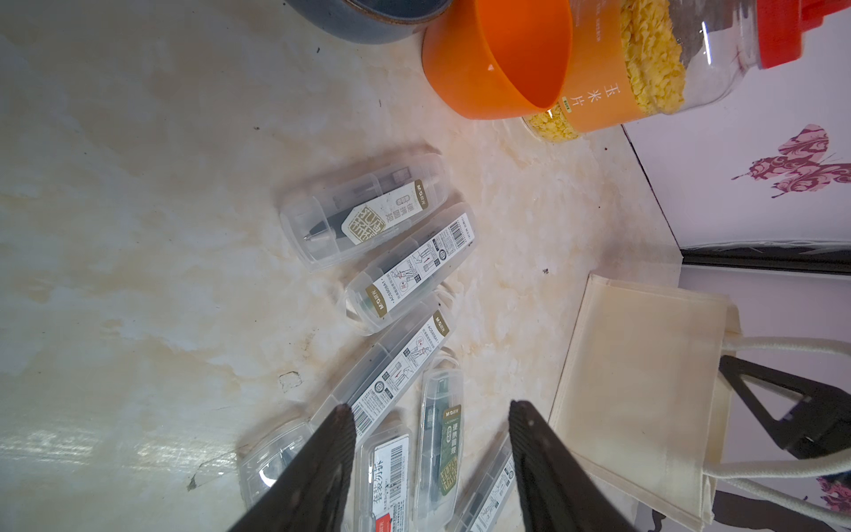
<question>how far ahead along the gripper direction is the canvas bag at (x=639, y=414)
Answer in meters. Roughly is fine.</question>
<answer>Looks like 0.16 meters.</answer>
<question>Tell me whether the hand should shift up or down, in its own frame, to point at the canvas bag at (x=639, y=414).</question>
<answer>For pointing at the canvas bag at (x=639, y=414), the required vertical shift in the tool frame is down.</answer>
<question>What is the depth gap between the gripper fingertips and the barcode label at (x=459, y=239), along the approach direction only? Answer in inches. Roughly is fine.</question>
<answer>Still 7 inches.</answer>
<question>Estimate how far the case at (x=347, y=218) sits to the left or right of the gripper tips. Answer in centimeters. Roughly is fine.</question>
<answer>5 centimeters to the left to line up with the case at (x=347, y=218).</answer>
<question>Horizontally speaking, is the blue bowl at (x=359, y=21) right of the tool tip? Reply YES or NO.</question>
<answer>NO</answer>
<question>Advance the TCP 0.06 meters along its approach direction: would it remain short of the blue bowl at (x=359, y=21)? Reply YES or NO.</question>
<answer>YES</answer>
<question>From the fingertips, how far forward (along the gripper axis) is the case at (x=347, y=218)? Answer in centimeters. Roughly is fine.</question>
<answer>12 centimeters.</answer>
